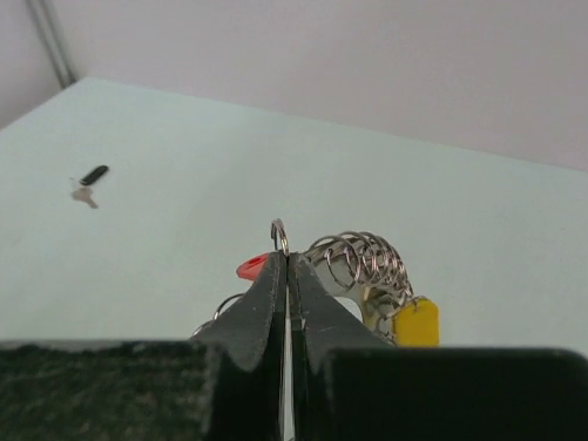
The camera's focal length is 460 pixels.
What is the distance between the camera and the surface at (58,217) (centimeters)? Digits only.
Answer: 59.3
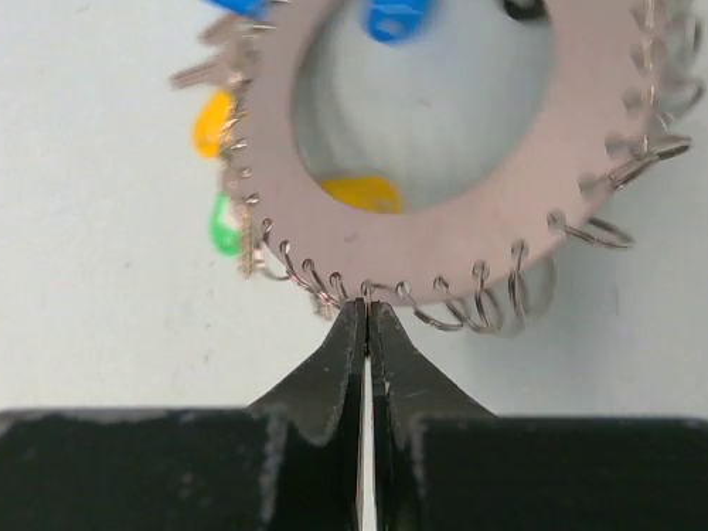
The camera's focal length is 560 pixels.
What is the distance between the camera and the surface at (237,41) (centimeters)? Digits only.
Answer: 20.7
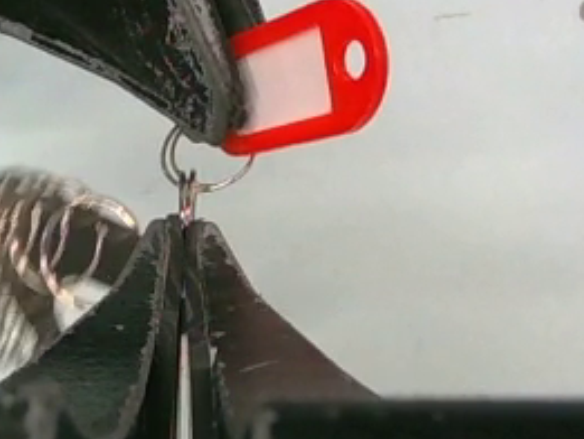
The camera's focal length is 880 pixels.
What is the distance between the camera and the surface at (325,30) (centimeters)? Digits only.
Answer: 14.0
